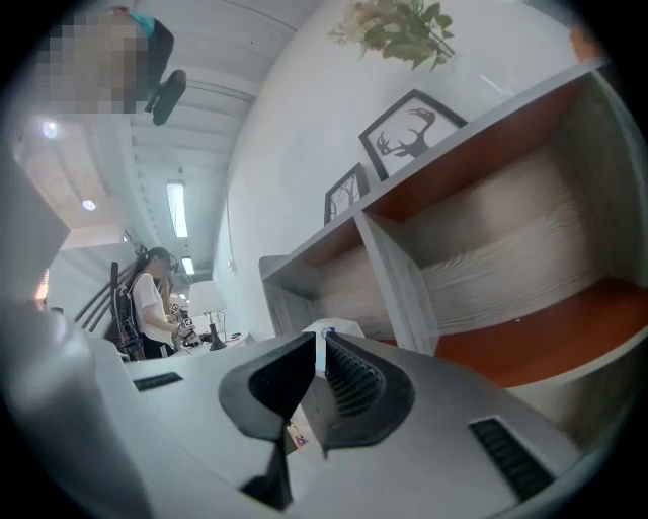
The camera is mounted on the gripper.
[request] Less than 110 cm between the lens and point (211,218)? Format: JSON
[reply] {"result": false}
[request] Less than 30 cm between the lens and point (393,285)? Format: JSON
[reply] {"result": true}
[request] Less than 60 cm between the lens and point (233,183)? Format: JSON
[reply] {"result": false}
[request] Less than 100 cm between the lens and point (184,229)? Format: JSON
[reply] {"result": false}
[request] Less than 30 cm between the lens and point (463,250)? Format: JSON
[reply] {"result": true}
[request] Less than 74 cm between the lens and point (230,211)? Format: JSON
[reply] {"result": false}
